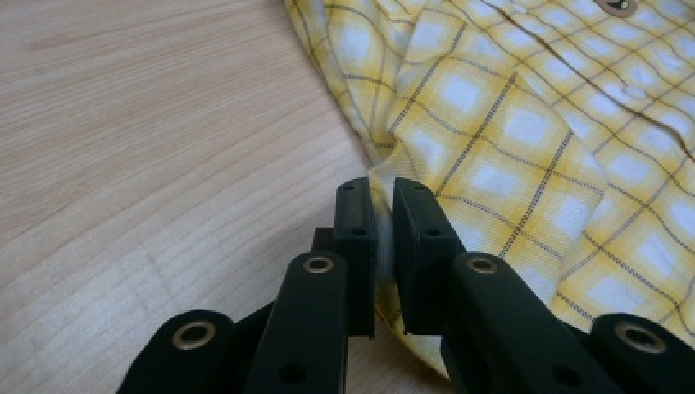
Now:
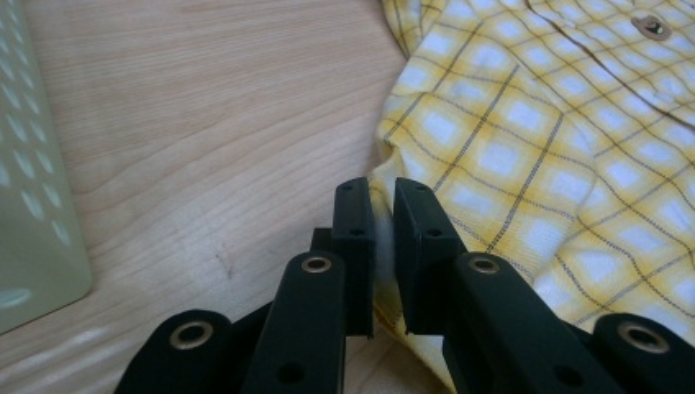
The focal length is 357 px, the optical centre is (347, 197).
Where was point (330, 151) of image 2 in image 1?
[219, 227]
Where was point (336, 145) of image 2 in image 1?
[228, 216]
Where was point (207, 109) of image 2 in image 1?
[55, 187]
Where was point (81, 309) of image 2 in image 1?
out of view
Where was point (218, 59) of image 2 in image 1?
[76, 113]
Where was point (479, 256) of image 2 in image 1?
on the gripper
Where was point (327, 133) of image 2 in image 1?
[215, 200]
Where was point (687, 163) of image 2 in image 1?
[665, 177]
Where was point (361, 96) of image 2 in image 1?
[262, 139]
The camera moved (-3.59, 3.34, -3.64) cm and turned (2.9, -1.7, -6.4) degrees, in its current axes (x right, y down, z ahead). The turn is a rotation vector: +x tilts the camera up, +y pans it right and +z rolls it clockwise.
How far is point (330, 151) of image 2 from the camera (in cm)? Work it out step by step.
Same point in image 1: (219, 227)
Lens distortion: small
Corrected for the turn = (219, 227) rotated by (-2.9, 1.7, 6.4) degrees = (227, 231)
Parallax in x = 227 - 330 = -103 px
Pixels from centre = 227 - 347 = -120 px
Depth = (focal length * move right - pixels from centre * move ahead) / parallax = (357 * (-3.59) - (-120) * (-3.64)) / (-103) = (-1281.63 - 436.8) / (-103) = -1718.43 / (-103) = 16.7 cm
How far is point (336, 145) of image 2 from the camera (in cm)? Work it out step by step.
Same point in image 1: (228, 216)
Lens distortion: small
Corrected for the turn = (228, 216) rotated by (-2.9, 1.7, 6.4) degrees = (237, 221)
Parallax in x = 237 - 336 = -99 px
Pixels from centre = 237 - 347 = -110 px
Depth = (focal length * move right - pixels from centre * move ahead) / parallax = (357 * (-3.59) - (-110) * (-3.64)) / (-99) = (-1281.63 - 400.4) / (-99) = -1682.03 / (-99) = 17.0 cm
